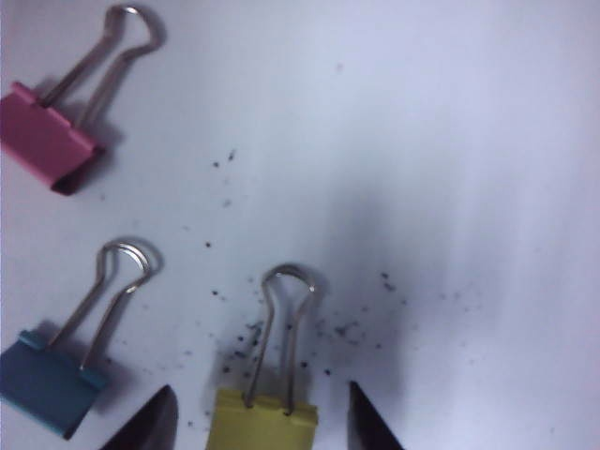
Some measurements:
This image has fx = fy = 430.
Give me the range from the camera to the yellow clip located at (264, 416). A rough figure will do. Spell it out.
four inches
